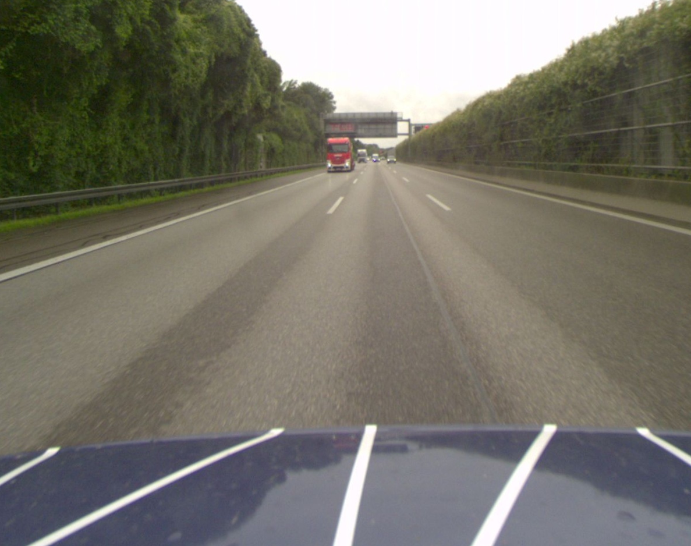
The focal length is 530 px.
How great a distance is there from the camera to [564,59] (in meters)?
17.3

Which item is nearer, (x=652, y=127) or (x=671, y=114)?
(x=671, y=114)

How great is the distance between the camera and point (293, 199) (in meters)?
20.9

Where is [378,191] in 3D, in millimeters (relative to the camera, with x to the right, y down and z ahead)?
(1615, -3873, 24516)

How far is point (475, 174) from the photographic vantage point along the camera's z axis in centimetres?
3126

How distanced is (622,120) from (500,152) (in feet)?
46.8

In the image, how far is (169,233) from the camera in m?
12.7

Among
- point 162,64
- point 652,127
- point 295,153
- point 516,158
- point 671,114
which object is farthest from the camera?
point 295,153

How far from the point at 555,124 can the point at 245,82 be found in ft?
63.9

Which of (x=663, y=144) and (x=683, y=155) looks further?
(x=663, y=144)

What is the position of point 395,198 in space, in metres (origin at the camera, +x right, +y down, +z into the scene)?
(1.96, -2.92, 20.09)

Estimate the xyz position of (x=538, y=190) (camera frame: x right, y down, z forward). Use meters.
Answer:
(7.09, -3.02, 18.83)

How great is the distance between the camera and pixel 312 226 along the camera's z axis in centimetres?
1294

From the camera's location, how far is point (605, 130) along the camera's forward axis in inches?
600

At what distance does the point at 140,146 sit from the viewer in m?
24.0

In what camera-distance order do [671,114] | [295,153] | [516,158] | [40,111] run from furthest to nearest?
[295,153], [516,158], [40,111], [671,114]

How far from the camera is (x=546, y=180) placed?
726 inches

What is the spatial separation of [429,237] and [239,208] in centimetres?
935

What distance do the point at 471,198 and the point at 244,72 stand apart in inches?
760

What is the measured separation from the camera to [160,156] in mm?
26751

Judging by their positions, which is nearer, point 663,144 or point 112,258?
point 112,258

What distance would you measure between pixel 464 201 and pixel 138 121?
15236mm

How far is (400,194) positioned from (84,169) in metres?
12.2
